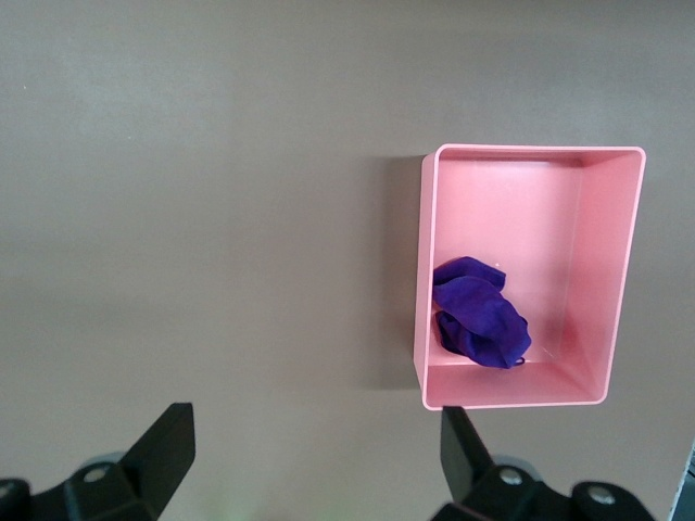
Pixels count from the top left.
Operator: Let me know the depth of pixel [405, 36].
Robot: The scene depth at pixel [405, 36] is 20.2 inches.
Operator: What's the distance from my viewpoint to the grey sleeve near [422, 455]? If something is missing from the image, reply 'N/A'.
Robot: N/A
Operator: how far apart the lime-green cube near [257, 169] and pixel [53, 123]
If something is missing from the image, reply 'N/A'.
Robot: N/A
Operator: Estimate the true distance between pixel [33, 429] and the cloth near [479, 317]. If something is missing from the image, reply 'N/A'.
Robot: The Euclidean distance from pixel [33, 429] to the cloth near [479, 317] measures 25.6 inches.
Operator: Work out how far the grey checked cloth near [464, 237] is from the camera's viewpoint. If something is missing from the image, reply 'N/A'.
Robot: N/A
Operator: How far is pixel [180, 89] from pixel [496, 48]?
Robot: Straight-line distance, pixel [180, 89] to pixel [496, 48]: 15.6 inches.
